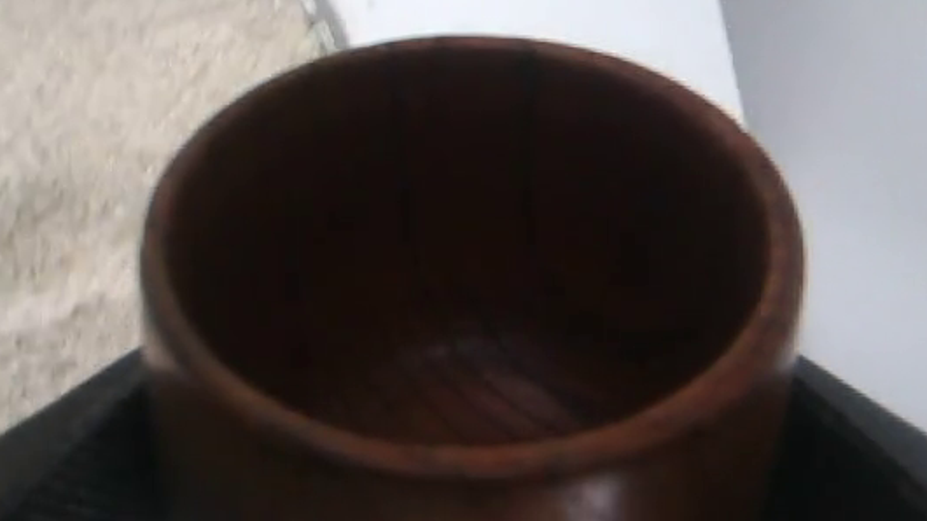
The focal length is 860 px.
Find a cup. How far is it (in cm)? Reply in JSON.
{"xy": [474, 284], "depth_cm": 13.4}
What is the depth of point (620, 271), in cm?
12.3
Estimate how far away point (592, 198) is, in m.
0.12
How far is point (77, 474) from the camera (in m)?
0.09
